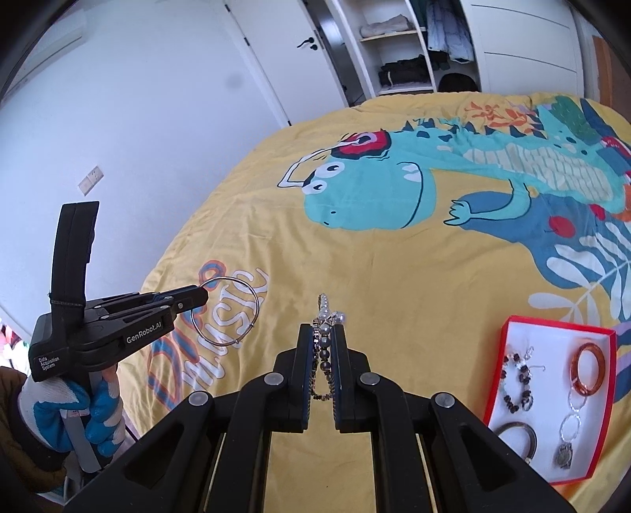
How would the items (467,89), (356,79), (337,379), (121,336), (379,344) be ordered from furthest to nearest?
(356,79)
(467,89)
(379,344)
(121,336)
(337,379)

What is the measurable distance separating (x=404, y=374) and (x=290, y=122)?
244.7 cm

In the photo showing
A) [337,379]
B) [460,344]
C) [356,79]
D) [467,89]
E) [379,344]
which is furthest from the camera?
[356,79]

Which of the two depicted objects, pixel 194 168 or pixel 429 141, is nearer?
pixel 429 141

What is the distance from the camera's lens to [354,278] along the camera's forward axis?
403mm

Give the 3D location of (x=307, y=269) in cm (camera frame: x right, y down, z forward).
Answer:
(-2.6, 0.0, 46.0)

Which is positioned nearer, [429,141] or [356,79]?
[429,141]

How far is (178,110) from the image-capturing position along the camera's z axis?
1252 millimetres

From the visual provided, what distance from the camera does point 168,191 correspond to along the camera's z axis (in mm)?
1351

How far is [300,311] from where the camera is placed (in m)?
0.41

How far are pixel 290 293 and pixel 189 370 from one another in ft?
0.84

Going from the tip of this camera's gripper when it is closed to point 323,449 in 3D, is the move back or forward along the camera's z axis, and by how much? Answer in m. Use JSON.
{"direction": "forward", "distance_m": 0.122}

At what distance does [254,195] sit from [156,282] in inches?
17.21

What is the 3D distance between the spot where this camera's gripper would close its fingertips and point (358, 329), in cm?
23.2

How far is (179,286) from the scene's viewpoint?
594mm

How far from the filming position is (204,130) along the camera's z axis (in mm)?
1490

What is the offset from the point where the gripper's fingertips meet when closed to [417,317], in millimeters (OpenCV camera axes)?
(135, 31, 193)

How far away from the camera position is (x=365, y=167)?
1.935 ft

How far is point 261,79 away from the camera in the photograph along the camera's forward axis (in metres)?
1.73

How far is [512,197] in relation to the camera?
0.36m

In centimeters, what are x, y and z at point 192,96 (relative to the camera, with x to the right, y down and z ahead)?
(-97.4, -131.3, 130.8)

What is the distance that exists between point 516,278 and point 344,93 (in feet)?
5.85

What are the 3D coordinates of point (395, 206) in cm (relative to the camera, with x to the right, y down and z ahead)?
(15.1, -12.8, 46.7)

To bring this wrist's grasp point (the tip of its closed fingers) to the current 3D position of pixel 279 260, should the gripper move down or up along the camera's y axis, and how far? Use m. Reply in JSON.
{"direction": "up", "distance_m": 0.056}

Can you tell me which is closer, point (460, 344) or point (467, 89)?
point (460, 344)

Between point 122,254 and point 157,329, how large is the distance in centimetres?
148.5

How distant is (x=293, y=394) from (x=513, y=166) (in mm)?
623
